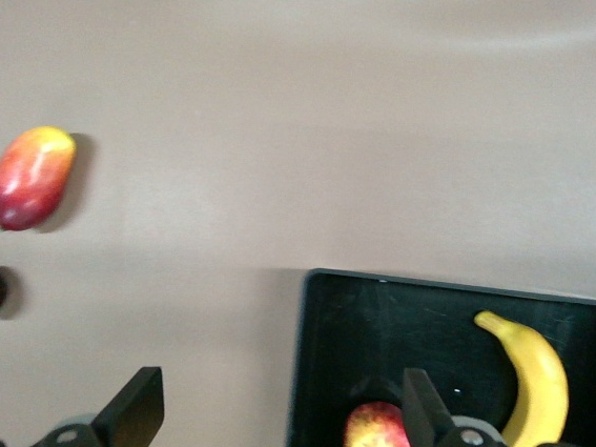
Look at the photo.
distance from camera to the apple at pixel (377, 442) in centimeters? Leave out the unit.
=> 34.9
What's the camera depth reading for the mango-like fruit at pixel (31, 178) in centimeters? Leave out the unit.
=> 41.8
Estimate the camera's range to the banana at pixel (531, 383). Report lengths in centimeters. Leave out the unit.
=> 36.2
does the spot at (498, 242) exceed 70 centimeters in distance from the camera
Return a boolean.
=> false
Looking at this photo, what's the depth of the spot at (560, 68) in centimeters? Leave out the unit.
=> 40.1
How far into the scene is the spot at (483, 44), counting from the camera in centimeters? Leave out the unit.
=> 41.1
Distance from the apple at pixel (377, 442) to the spot at (296, 87) in centimeters? Leave out the unit.
=> 35.4
